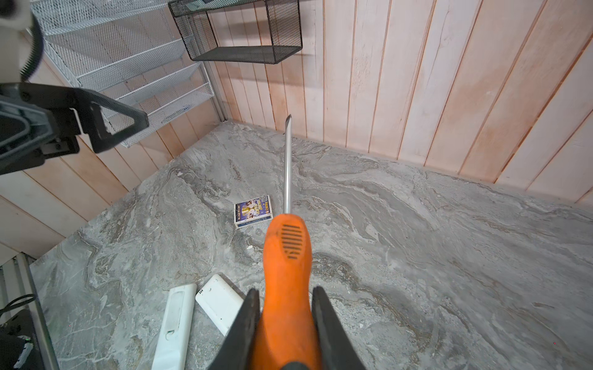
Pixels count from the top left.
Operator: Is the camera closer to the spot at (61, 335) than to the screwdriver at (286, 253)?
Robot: no
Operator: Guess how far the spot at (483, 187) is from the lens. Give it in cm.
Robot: 43.8 cm
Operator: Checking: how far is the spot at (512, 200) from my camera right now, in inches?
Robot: 16.0 in
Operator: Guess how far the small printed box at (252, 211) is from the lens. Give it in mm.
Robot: 484 mm
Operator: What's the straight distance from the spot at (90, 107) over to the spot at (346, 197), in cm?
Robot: 45.7 cm
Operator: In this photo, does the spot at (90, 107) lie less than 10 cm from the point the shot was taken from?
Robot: no
